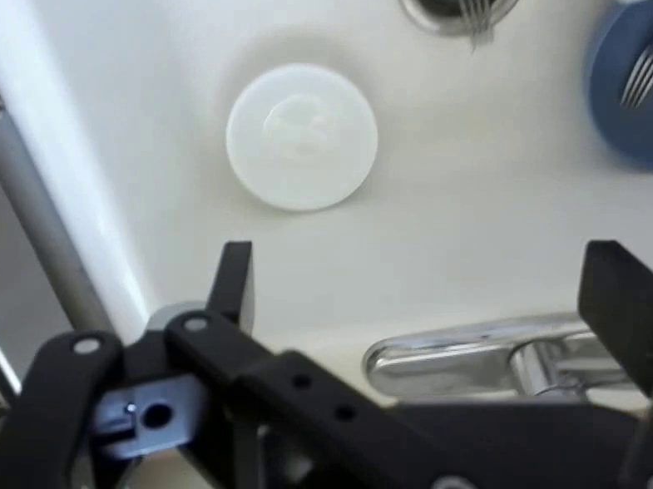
Before the grasp: does the white dish at 302,137 fit within a 7.5 in grip aperture?
1. Yes 2. No
=> 1
